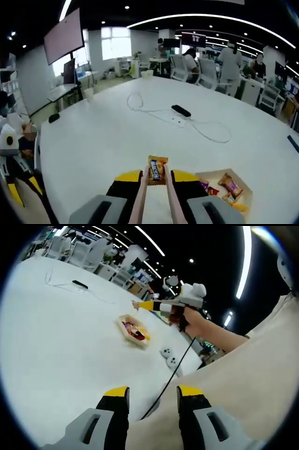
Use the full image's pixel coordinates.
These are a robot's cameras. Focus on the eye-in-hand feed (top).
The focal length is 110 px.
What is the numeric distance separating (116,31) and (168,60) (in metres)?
2.996

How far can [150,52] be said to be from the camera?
18.088 feet

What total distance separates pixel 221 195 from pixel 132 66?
4.328 m

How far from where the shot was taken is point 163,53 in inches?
153.79

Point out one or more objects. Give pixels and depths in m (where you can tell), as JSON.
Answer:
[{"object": "tan container", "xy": [241, 187]}, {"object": "white cable", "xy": [211, 138]}, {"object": "orange snack packet", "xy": [156, 168], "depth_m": 0.120}, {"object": "white table", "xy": [103, 137], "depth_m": 0.397}, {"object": "black remote", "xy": [180, 111], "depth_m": 0.505}]

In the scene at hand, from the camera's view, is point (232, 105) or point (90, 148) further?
point (232, 105)

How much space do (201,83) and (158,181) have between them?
1.919 m

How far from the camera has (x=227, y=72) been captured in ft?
5.039

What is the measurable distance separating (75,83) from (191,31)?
633.0cm

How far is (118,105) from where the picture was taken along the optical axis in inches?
24.18

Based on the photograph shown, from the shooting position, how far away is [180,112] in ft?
1.639

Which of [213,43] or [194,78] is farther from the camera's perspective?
[213,43]

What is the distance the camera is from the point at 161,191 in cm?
21.5

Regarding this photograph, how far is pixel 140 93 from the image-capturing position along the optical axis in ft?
2.486

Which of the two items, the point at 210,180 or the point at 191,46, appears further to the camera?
the point at 191,46

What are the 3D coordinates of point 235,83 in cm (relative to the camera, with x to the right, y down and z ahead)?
(167.8, -61.4, 160.4)

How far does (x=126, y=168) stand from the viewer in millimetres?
280

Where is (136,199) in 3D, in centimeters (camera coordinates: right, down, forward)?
(-0.9, 5.5, 5.2)
